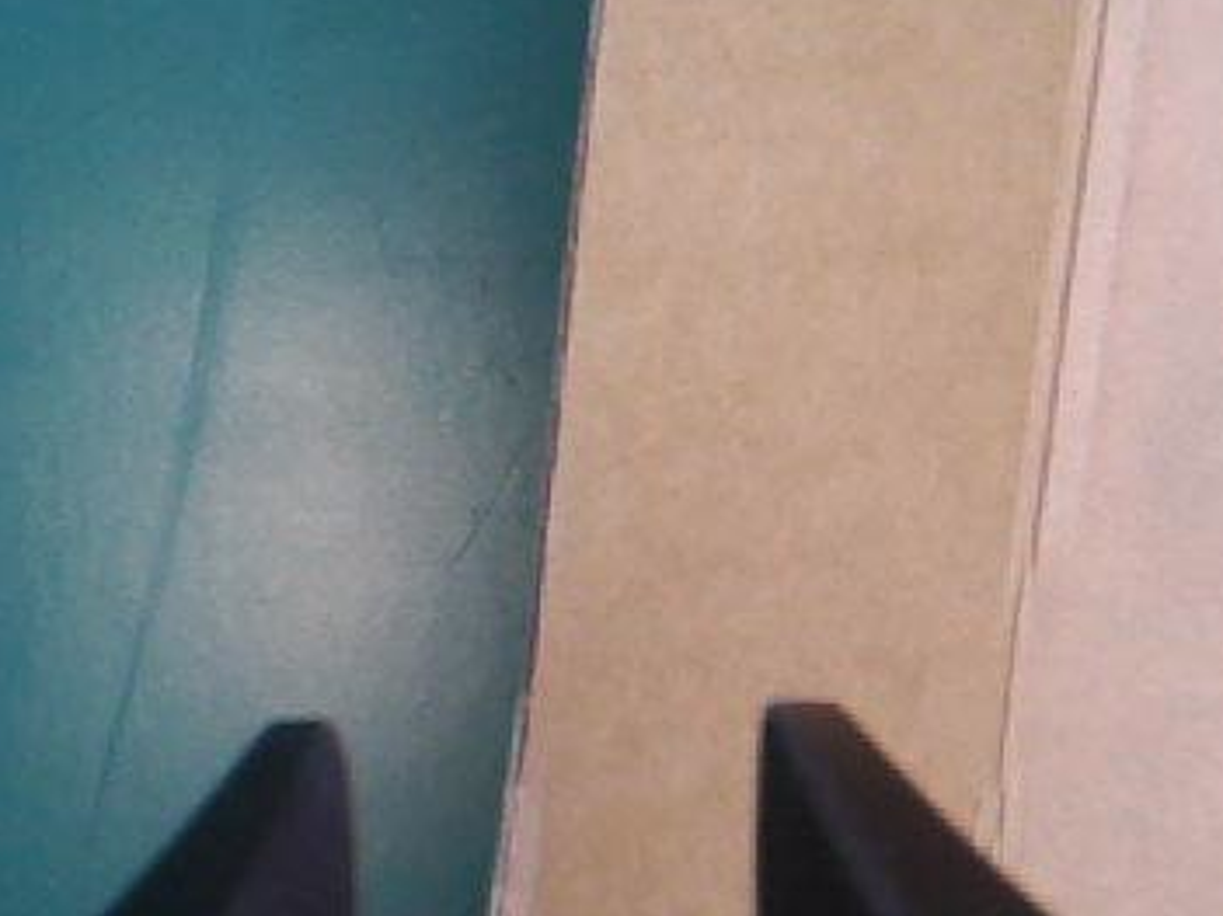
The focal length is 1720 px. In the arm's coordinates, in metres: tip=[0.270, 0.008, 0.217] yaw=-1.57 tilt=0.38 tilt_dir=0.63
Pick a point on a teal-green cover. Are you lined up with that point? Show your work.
Teal-green cover: at (12, 71)
Going straight down, the gripper lands at: (721, 606)
Gap right in the picture ≈ -0.130 m
Gap up in the picture ≈ 0.079 m
Picture right, in the arm's axes = (cos(yaw), sin(yaw)) = (cos(-1.57), sin(-1.57)) = (0.001, -1.000)
Picture up, in the arm's axes = (-sin(yaw), cos(yaw)) = (1.000, 0.001)
Move = gap right * picture right + gap up * picture up = -0.130 * (0.001, -1.000) + 0.079 * (1.000, 0.001) = (0.079, 0.130) m
Goal = tip + move = (0.270, 0.008) + (0.079, 0.130) = (0.349, 0.138) m
Length of the move = sqrt(0.079^2 + 0.130^2) = 0.152 m
Lined up (within 0.02 m)? 0.152 >= 0.02, so no
